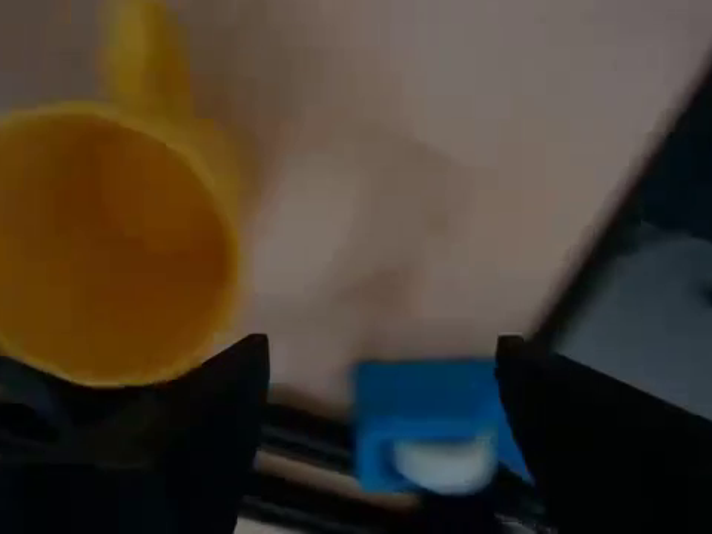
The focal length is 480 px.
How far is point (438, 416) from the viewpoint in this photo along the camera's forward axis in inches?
9.01

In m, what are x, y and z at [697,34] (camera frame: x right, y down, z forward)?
(0.147, -0.100, 0.212)

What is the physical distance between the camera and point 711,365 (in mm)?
278

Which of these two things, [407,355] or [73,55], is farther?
[407,355]

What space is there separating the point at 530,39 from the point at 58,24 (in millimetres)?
194

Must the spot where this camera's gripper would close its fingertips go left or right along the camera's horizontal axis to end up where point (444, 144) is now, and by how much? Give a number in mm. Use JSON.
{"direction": "right", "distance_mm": 34}

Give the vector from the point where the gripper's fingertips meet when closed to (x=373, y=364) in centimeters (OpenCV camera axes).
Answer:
(0.3, 3.2, 14.8)

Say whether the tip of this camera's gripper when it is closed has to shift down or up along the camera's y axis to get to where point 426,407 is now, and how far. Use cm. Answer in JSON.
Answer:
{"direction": "down", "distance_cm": 4.8}

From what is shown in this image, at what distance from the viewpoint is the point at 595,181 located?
232 mm

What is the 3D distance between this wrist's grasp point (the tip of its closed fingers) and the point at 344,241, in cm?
12.5

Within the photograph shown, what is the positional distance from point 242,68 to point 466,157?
4.17 inches

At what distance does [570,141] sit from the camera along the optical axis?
224 millimetres

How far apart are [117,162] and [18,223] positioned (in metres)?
0.049

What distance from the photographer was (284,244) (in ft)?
0.746

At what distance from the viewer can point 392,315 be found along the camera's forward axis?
247 millimetres

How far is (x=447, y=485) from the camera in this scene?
23.4 cm

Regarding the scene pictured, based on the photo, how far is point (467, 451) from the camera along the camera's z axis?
9.12 inches

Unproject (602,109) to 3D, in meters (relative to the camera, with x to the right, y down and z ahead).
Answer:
(0.111, -0.071, 0.220)

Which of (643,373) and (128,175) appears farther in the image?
(643,373)

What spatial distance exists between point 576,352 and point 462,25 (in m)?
0.174

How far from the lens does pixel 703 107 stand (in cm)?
21.9

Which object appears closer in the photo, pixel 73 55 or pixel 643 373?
pixel 73 55

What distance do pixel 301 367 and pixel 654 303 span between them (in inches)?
7.41

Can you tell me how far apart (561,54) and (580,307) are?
12.3cm

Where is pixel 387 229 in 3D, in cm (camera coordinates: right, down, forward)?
(1.5, -1.8, 23.1)
